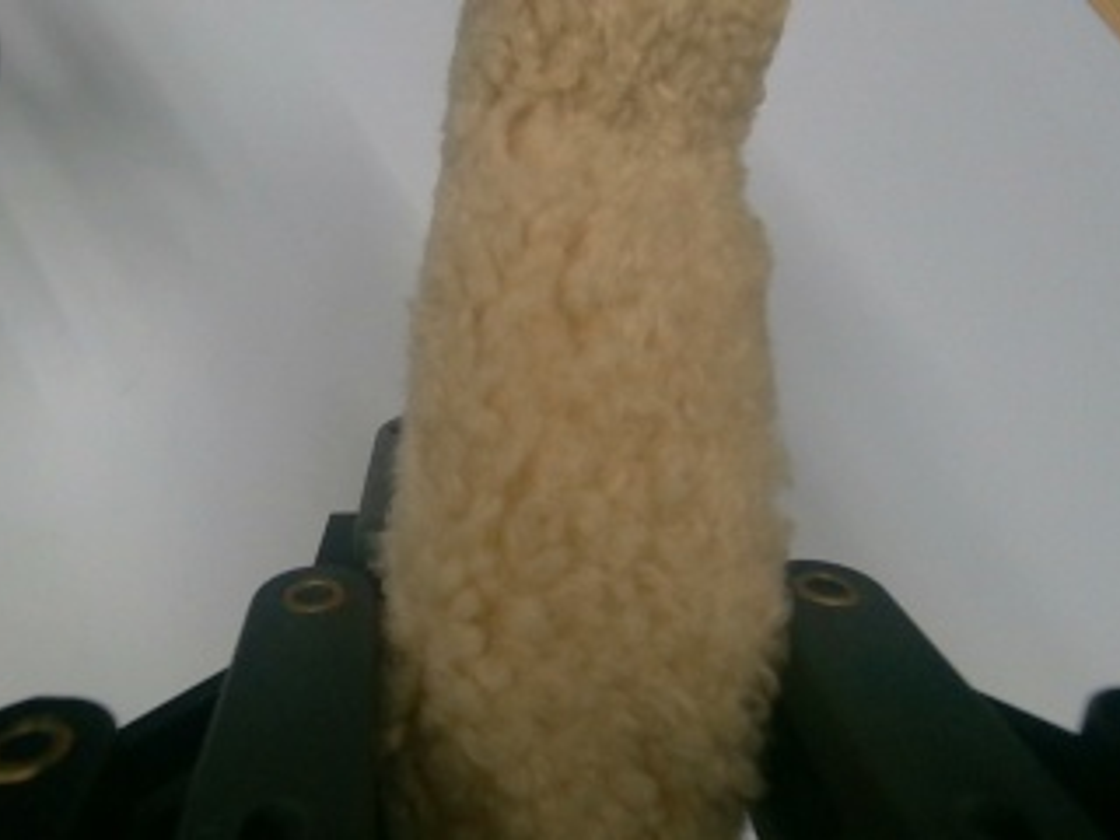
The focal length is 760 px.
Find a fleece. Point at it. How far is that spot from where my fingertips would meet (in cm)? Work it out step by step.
Where the fingertips would meet: pixel (520, 463), depth ≈ 11.2 cm
Fleece: pixel (582, 551), depth ≈ 6.6 cm
Forward = object depth − fingertip depth = 6.6 − 11.2 = -4.6 cm
Right of the fingertips ≈ 0.2 cm
Down from the fingertips ≈ 0.5 cm
Distance = √(forward² + right² + down²) = √((-4.6)² + 0.2² + 0.5²) = 4.6 cm
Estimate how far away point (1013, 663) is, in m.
0.249
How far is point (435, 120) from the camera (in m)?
0.285
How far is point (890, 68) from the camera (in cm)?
29.6
